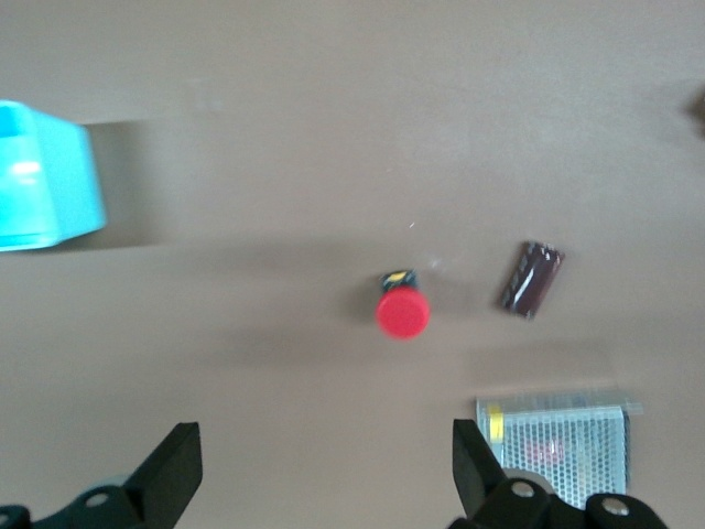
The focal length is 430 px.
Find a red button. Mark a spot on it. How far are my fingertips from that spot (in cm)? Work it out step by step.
Where the fingertips would meet: pixel (329, 430), depth ≈ 16.4 cm
Red button: pixel (402, 309), depth ≈ 30.8 cm
Ahead = object depth − fingertip depth = 30.8 − 16.4 = 14.4 cm
Right of the fingertips ≈ 4.4 cm
Down from the fingertips ≈ -3.4 cm
Straight-line distance = √(ahead² + right² + down²) = √(14.4² + 4.4² + (-3.4)²) = 15.4 cm
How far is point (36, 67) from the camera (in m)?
0.37
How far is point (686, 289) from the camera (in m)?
0.36
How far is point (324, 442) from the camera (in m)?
0.42
